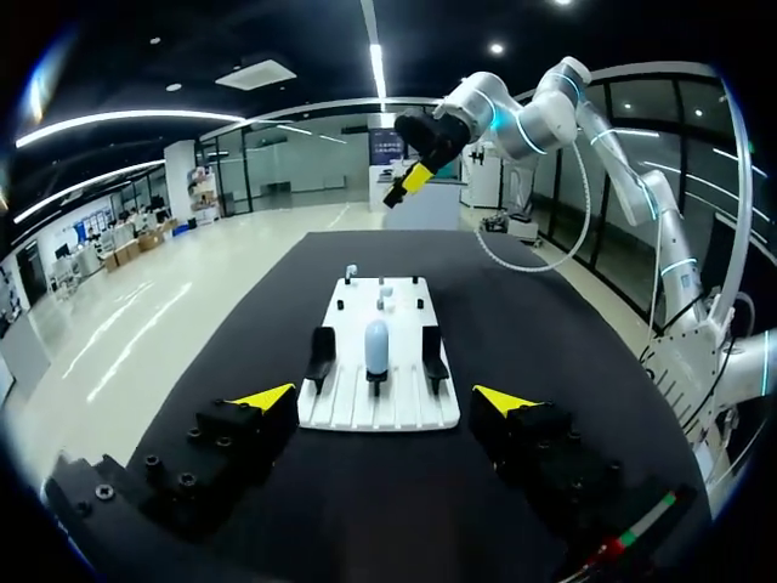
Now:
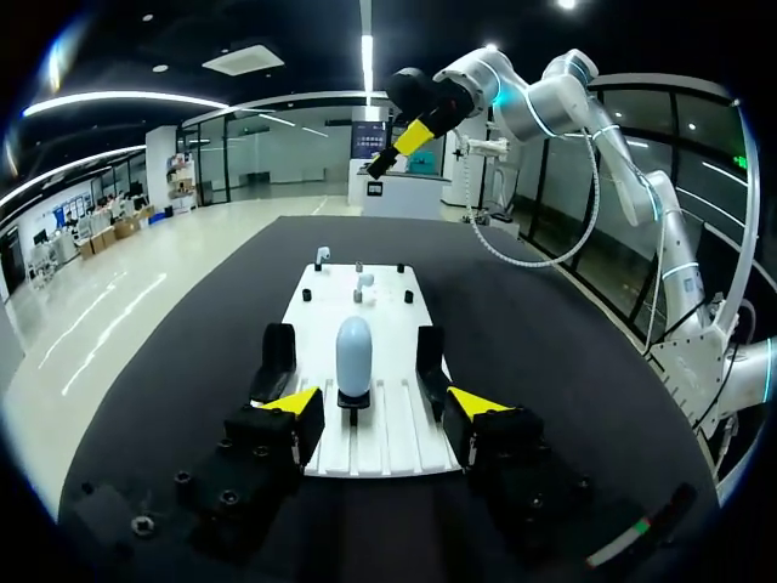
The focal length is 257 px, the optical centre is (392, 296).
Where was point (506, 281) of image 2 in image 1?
[507, 286]
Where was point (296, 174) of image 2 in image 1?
[317, 182]
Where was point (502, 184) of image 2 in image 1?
[518, 184]
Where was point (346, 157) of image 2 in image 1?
[365, 164]
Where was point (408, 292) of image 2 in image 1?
[420, 300]
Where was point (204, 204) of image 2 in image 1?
[227, 215]
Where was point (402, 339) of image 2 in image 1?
[413, 336]
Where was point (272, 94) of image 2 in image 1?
[287, 105]
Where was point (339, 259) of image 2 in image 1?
[364, 273]
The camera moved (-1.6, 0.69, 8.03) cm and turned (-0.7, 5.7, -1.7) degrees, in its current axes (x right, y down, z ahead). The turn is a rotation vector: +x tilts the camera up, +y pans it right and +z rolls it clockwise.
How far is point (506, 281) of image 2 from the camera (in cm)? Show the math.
In image 1: (507, 286)
Lens distortion: too large to triangulate
Depth by eye ≈ 39.4 cm
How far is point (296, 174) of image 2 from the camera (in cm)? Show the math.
In image 1: (317, 182)
Lens distortion: too large to triangulate
Depth by eye ≈ 460.2 cm
